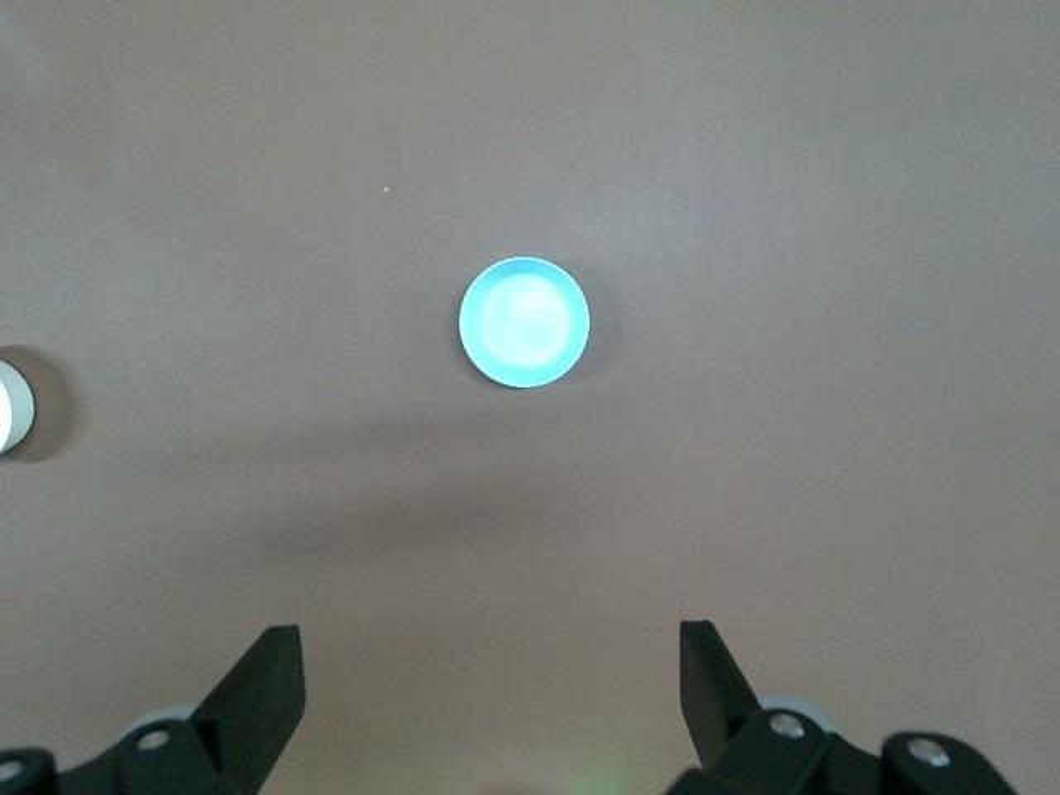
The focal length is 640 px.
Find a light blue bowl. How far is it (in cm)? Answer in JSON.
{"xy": [524, 310], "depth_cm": 62.0}
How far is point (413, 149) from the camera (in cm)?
61.5
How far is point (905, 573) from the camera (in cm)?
66.8
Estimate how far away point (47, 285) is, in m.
0.637
